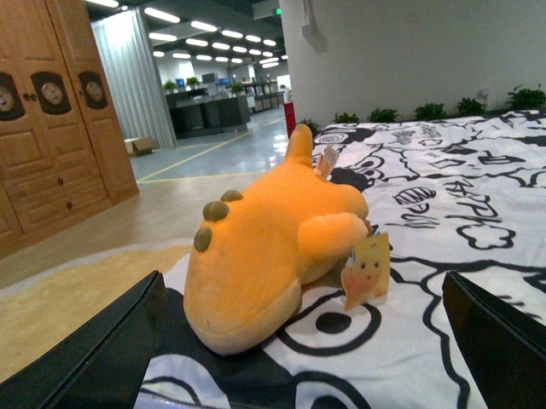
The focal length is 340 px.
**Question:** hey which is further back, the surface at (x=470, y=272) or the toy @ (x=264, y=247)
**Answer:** The surface at (x=470, y=272).

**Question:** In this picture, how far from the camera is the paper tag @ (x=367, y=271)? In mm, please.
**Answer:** About 304 mm.

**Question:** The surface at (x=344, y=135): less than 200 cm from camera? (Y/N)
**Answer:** Y.

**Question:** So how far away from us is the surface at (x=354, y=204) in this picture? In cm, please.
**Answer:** About 37.4 cm.

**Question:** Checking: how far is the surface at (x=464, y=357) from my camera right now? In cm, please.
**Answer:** About 9.1 cm.

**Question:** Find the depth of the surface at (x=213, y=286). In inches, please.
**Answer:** About 10.2 in.

